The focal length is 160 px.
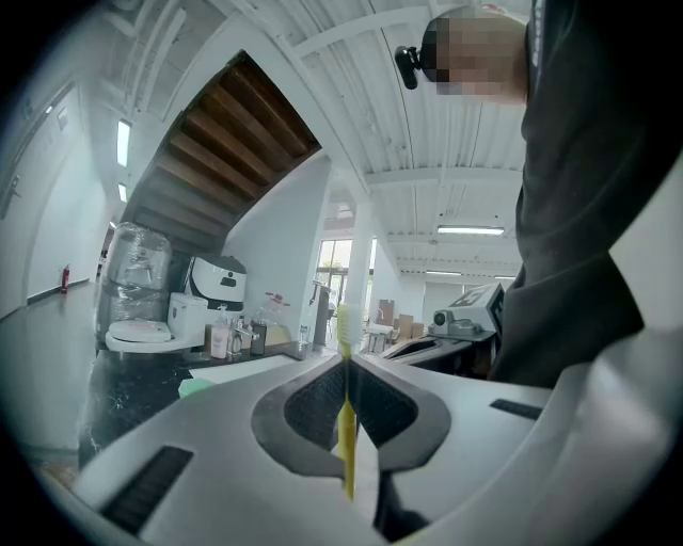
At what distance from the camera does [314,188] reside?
160.9 cm

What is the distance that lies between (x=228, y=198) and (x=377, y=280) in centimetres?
430.5

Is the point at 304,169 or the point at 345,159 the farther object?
the point at 304,169

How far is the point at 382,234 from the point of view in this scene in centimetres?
332.6

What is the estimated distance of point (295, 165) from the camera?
160.8 cm

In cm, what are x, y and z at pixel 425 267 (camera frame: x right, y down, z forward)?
(234.3, -19.0, 429.9)

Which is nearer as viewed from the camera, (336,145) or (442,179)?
(336,145)

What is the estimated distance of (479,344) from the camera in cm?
13.2

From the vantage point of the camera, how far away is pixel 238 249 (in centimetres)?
188.7

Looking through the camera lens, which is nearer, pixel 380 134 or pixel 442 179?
pixel 380 134

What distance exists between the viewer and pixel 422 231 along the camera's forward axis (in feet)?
10.864

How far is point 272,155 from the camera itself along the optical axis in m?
1.429

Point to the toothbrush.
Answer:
(347, 416)

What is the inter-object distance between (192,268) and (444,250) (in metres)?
4.788

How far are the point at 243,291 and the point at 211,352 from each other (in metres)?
1.199

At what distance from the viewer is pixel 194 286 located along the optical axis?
1118 mm

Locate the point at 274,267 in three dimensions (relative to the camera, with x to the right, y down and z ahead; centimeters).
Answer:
(-68.4, -6.7, 154.6)

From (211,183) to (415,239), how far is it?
375.9 centimetres
